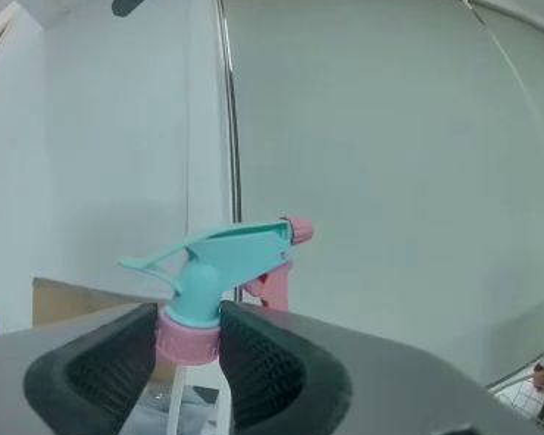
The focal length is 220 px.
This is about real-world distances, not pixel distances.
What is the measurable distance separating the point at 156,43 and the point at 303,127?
2.262 feet

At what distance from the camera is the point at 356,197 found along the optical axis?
0.776 metres

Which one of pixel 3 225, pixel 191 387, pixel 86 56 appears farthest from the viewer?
pixel 86 56

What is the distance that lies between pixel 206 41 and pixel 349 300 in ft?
3.258

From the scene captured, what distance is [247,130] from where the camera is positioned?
0.794m

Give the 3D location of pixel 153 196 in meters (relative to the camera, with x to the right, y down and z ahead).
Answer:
(-0.330, -0.057, 0.564)

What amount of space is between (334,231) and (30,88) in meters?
1.678

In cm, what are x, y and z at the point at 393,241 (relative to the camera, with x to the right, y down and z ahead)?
(40.6, 8.3, 76.2)

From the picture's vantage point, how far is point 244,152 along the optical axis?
2.563 ft

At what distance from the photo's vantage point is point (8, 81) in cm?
63.0

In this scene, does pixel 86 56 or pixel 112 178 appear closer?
pixel 112 178

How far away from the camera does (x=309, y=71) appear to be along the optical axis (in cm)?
84.4

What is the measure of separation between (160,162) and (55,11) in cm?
164.2

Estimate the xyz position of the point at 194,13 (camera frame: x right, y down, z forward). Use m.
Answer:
(-0.246, -0.829, 0.655)

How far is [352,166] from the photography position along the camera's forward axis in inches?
31.11

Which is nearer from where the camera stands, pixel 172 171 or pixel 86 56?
pixel 172 171

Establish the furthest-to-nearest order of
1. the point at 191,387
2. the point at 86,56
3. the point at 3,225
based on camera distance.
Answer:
the point at 86,56 → the point at 3,225 → the point at 191,387

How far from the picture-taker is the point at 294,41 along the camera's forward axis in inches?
34.22

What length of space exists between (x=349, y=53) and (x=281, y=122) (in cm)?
48.7

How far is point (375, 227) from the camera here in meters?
0.765

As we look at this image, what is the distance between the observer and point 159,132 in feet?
1.959

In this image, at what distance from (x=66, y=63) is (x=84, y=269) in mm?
1077
